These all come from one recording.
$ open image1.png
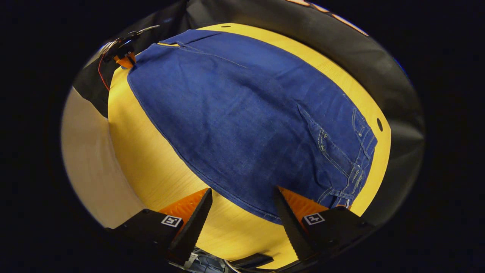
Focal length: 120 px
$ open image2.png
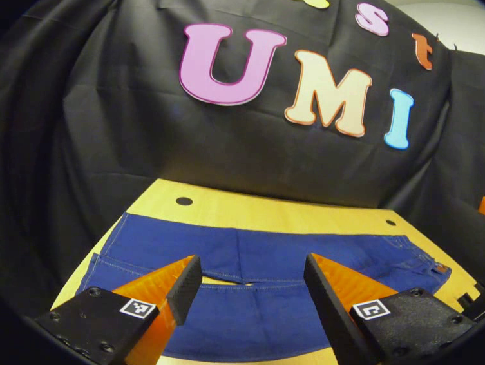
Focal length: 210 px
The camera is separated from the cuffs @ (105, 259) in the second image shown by 289 millimeters.
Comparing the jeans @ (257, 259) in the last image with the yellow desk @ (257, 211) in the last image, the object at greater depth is the yellow desk.
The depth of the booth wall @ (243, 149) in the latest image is 643 millimeters.
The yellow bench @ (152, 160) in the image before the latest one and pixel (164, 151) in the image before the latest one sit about 34 millimeters from each other.
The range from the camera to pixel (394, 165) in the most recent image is 702 millimeters.
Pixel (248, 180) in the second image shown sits 694 millimeters from the camera.
